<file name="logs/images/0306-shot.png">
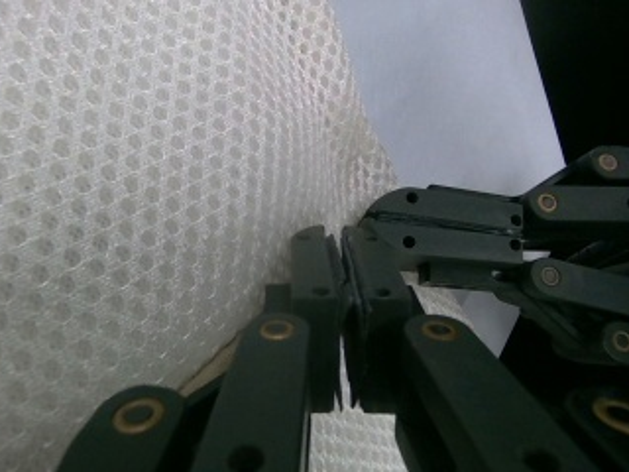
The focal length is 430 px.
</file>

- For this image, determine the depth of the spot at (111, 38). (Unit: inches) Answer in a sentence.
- The spot at (111, 38) sits about 3.0 inches away.
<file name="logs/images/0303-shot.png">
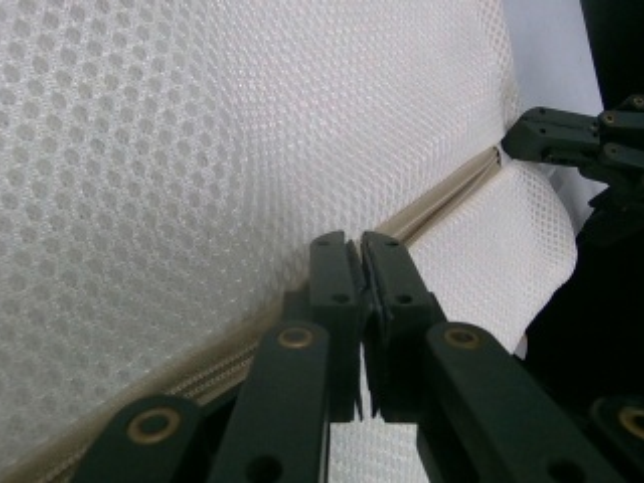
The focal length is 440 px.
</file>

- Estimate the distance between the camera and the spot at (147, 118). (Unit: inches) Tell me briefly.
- Depth: 3.8 inches.
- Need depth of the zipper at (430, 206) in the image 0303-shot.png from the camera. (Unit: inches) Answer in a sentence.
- The depth is 6.9 inches.
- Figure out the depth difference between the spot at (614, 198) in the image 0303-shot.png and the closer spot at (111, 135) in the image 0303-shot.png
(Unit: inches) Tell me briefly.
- Something like 5.3 inches.
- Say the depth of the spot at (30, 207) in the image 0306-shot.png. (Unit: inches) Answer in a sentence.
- I'd estimate 2.5 inches.
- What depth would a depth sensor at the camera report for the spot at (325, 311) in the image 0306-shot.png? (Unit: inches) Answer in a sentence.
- It's 2.9 inches away.
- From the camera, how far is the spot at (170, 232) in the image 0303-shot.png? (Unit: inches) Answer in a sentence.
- The camera is 3.9 inches from the spot at (170, 232) in the image 0303-shot.png.
